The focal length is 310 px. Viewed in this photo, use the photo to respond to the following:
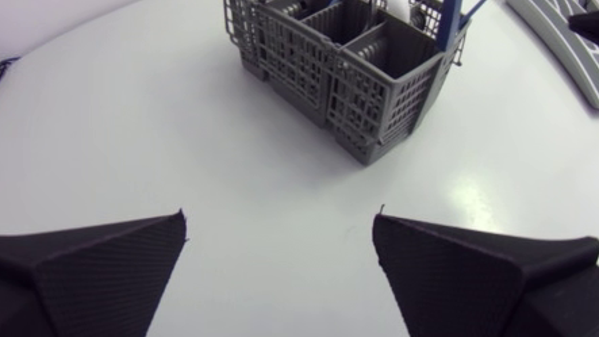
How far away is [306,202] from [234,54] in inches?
9.18

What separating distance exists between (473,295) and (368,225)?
0.218m

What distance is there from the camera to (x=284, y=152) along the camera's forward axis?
1.017 feet

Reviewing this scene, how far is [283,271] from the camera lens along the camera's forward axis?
0.821 ft

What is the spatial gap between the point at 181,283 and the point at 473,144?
33.5 centimetres

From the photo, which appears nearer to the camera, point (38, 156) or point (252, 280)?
point (252, 280)

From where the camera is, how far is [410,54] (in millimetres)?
258

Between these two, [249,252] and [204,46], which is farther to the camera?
[204,46]

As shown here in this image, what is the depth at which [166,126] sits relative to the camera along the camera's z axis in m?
0.329

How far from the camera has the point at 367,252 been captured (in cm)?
25.8

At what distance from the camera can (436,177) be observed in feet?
0.957

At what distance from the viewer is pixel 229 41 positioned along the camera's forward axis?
406mm

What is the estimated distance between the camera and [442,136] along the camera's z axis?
31.8 cm

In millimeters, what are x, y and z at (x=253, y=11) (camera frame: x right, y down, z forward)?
(-44, -154, 272)

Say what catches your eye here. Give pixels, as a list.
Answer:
- basket (348, 35)
- organizer (575, 45)

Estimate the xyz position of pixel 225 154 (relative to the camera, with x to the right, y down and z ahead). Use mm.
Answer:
(-76, -13, 309)

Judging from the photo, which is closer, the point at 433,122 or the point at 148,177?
the point at 148,177

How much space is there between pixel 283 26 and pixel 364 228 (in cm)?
19.5
